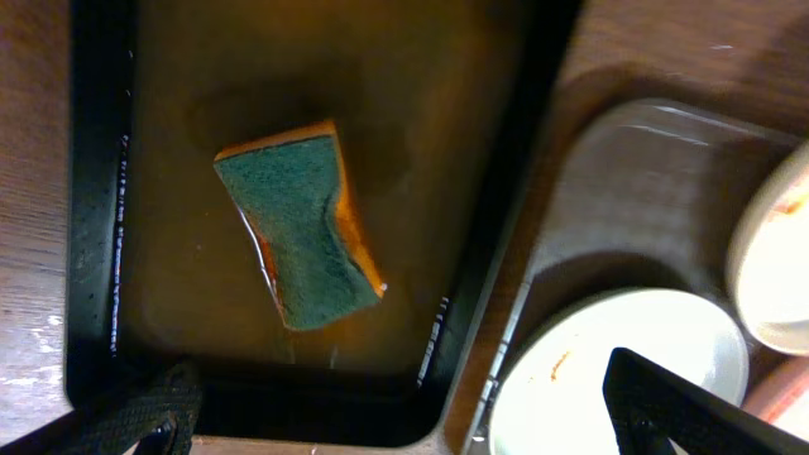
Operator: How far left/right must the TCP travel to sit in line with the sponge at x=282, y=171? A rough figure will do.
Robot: left 2 inches
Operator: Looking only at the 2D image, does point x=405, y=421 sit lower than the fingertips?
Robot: yes
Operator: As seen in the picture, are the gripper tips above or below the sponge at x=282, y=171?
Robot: below
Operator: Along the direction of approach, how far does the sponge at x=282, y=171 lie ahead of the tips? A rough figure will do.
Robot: 4 inches
